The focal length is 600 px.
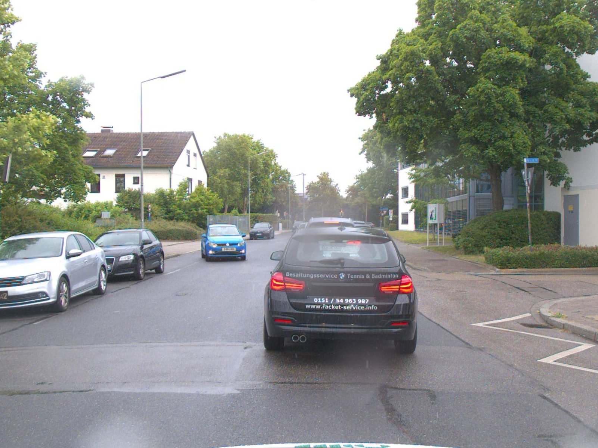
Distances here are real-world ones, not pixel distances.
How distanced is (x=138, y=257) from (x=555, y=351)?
38.9 feet

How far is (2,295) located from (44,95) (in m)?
18.4

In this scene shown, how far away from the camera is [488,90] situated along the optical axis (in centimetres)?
2302

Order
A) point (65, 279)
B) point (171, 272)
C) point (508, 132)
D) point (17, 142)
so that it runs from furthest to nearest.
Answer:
point (508, 132), point (171, 272), point (17, 142), point (65, 279)

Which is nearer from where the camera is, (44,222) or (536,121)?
(536,121)

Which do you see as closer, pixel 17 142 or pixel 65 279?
pixel 65 279

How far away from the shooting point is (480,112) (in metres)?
23.8

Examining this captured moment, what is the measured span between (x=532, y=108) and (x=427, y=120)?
4.44 m

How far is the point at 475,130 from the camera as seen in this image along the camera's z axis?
23654mm

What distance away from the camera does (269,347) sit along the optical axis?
20.1 feet

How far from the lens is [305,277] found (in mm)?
6241

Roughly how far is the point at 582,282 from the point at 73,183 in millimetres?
22141

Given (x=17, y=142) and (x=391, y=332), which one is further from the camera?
(x=17, y=142)

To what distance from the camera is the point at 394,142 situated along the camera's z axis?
2957 cm

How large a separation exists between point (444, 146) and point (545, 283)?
1166 cm

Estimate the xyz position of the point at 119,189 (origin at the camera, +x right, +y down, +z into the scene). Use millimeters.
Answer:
(-17608, -3228, 59475)

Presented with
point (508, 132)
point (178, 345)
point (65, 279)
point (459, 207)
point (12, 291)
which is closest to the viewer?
point (178, 345)

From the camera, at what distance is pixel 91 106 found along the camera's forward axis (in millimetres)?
28316

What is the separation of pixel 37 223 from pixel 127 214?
78.5ft

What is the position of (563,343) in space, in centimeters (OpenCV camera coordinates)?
(366, 158, 830)

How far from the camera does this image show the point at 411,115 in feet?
94.1

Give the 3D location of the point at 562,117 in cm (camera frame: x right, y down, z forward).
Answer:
(1098, -423, 2488)

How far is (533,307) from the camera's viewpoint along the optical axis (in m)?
11.7
